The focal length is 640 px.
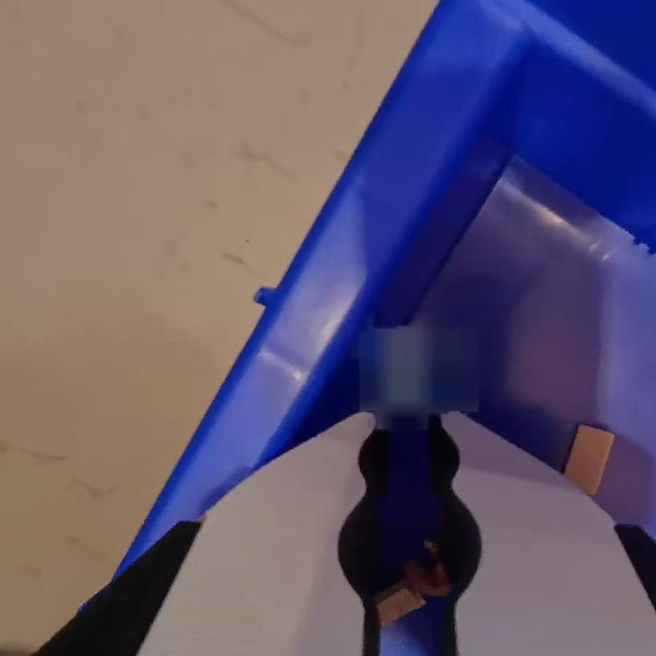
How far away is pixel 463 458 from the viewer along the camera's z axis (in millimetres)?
106

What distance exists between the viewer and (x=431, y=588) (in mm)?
155

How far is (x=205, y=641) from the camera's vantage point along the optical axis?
0.072m

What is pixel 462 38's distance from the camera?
111mm

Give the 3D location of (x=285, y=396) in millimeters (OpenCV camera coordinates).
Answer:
(-7, 13, 118)

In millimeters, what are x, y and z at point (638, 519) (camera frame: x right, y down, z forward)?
(79, 48, 149)

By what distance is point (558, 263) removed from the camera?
0.506 ft

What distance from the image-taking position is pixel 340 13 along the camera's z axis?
167 millimetres

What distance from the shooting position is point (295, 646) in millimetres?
70

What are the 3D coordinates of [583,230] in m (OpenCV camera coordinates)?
(0.061, -0.022, 0.153)

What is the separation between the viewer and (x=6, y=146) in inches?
7.24

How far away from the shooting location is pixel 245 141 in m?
0.172
